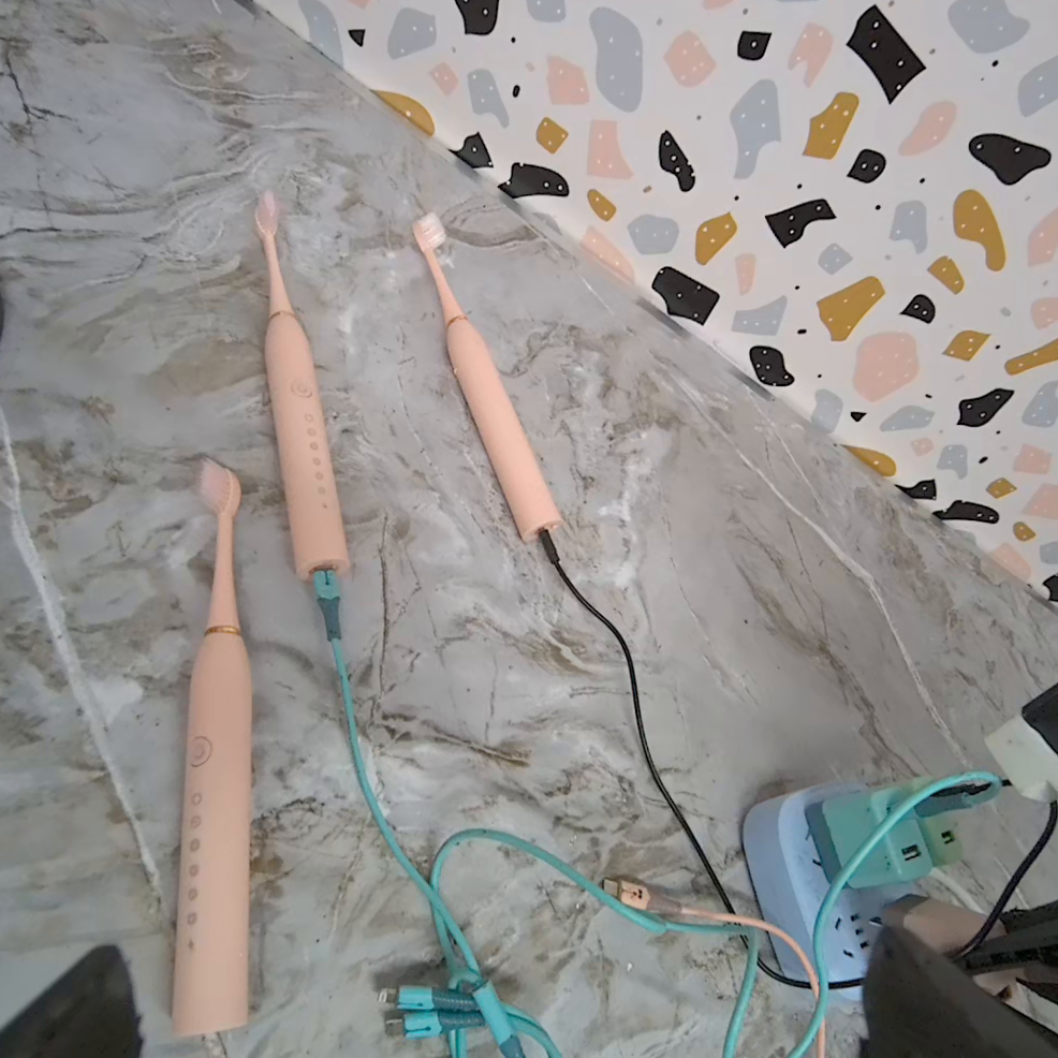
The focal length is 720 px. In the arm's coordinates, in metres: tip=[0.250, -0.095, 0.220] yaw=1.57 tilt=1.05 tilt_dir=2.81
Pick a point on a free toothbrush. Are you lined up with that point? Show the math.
Free toothbrush: pixel (211, 941)
Going straight down, the gripper lands at: (211, 986)
Gap right in the image ≈ -0.002 m
Gap up in the image ≈ 0.013 m
Image right, in the arm's axes = (cos(yaw), sin(yaw)) = (cos(1.57), sin(1.57)) = (0.001, 1.000)
Image up, in the arm's axes = (-sin(yaw), cos(yaw)) = (-1.000, 0.001)
Move = gap right × image right + gap up × image up = -0.002 × (0.001, 1.000) + 0.013 × (-1.000, 0.001) = (-0.013, -0.002) m
Goal = tip + move = (0.250, -0.095) + (-0.013, -0.002) = (0.237, -0.097) m
Length of the move = √((-0.013)² + (-0.002)²) = 0.013 m
Lined up (within 0.02 m)? 0.013 < 0.02, so yes
